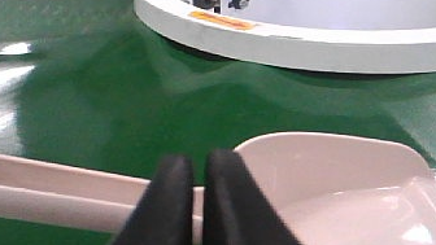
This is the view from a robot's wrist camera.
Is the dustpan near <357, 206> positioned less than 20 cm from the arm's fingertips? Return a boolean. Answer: False
